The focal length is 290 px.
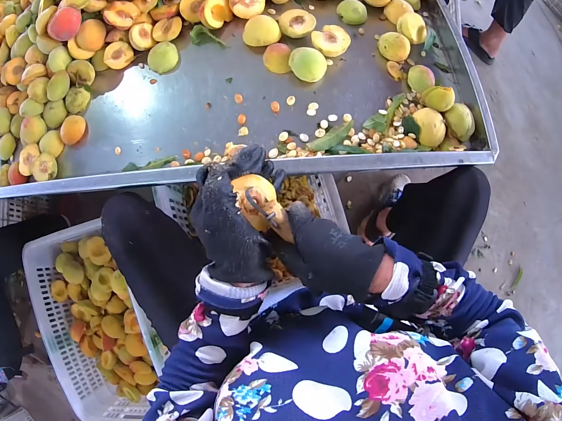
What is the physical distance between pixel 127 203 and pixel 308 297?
0.942ft

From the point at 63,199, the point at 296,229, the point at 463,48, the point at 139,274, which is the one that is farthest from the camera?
the point at 63,199

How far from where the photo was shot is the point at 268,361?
0.832 feet

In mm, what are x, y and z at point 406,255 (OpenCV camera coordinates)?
(125, 47, 266)

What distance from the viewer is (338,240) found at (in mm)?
278

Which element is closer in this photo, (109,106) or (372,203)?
(109,106)

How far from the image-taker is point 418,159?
1.268ft

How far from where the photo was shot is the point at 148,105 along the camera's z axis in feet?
1.44

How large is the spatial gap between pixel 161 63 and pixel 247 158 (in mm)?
313

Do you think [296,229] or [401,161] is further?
[401,161]

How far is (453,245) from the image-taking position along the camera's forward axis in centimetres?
40.4

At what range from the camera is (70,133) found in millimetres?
403

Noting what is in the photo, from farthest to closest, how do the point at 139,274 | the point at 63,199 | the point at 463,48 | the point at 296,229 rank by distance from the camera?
the point at 63,199
the point at 463,48
the point at 139,274
the point at 296,229

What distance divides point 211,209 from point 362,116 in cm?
30.7

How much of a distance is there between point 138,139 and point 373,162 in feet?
1.24

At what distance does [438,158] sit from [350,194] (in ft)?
1.46

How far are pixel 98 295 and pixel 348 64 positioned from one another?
0.73 meters

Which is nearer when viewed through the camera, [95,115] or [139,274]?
[139,274]

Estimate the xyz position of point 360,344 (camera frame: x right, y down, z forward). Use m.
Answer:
(0.075, 0.127, 0.244)

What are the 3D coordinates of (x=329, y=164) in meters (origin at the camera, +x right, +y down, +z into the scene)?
(0.067, -0.063, 0.388)

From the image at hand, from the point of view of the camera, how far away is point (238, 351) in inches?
11.38

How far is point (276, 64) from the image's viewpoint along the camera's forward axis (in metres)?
0.44

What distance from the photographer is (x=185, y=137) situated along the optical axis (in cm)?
43.4
